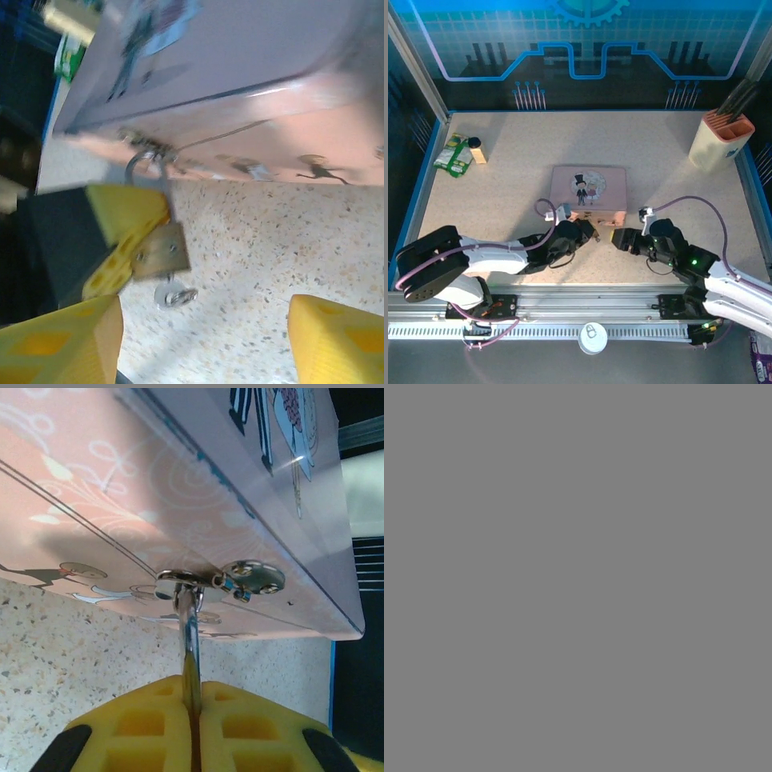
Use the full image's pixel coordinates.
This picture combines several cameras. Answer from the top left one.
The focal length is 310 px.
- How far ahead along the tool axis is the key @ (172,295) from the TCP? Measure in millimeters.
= 47
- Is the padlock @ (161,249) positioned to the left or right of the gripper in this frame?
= left
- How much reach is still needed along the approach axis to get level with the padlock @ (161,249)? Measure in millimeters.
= 61
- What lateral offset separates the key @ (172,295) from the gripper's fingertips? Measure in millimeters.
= 15 left
